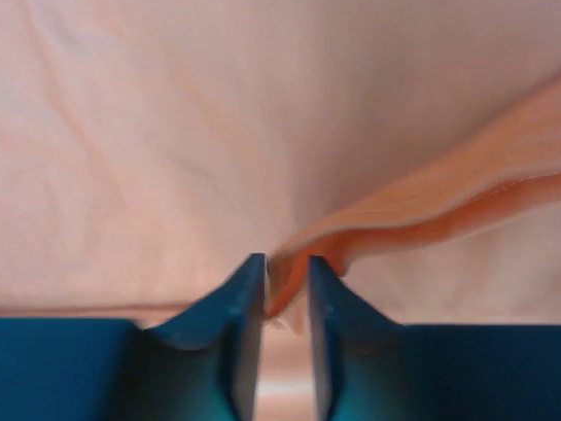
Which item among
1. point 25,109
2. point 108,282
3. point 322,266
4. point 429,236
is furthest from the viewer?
point 108,282

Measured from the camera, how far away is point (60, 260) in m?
0.282

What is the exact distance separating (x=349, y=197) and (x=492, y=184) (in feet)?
0.180

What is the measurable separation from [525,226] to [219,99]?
5.21 inches

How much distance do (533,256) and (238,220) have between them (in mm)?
127

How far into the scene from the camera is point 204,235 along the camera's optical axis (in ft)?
0.695

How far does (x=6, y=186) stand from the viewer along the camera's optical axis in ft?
0.909

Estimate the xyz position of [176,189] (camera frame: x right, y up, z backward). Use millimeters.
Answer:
(-53, 10, -209)

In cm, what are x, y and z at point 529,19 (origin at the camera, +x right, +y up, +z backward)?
(7.6, 5.8, -12.0)

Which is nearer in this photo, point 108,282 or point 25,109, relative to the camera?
point 25,109

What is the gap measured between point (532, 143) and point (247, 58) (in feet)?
0.360

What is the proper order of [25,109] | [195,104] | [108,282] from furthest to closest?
[108,282] > [25,109] > [195,104]

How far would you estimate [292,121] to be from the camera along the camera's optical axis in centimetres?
16.7

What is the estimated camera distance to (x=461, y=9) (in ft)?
0.417

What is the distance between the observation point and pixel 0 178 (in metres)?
0.276

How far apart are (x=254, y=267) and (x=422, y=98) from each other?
8.3 centimetres

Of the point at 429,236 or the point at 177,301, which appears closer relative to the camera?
the point at 429,236

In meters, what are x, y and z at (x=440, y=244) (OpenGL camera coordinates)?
(0.064, -0.014, -0.159)

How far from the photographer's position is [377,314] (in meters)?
0.090

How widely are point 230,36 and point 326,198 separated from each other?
0.254 feet

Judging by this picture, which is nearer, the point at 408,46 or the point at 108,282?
the point at 408,46

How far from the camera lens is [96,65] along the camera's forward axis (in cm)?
20.2

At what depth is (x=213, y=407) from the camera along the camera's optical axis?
0.251 ft
